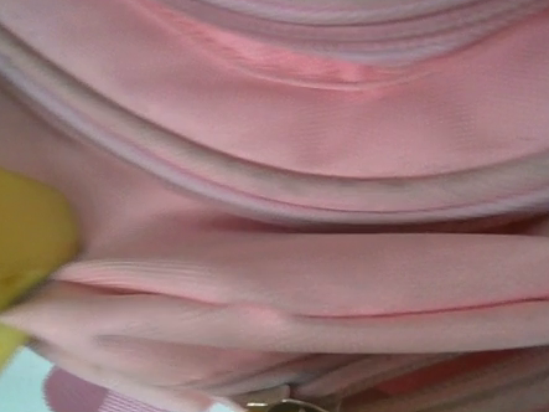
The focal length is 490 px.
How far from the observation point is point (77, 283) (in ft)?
0.33

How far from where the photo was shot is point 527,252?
0.267 ft

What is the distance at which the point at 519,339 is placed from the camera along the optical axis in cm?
8.0

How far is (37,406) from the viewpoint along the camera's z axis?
211 millimetres

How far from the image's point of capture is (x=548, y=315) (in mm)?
80

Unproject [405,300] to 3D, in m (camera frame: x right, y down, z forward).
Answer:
(0.023, 0.016, 0.083)

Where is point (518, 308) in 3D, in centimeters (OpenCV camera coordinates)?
(4.2, 1.7, 8.1)

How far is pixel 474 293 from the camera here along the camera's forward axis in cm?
8.2

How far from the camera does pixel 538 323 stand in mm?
79

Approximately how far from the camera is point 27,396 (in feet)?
0.70

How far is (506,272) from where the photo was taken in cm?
8.1

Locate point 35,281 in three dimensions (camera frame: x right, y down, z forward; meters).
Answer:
(-0.046, 0.015, 0.096)
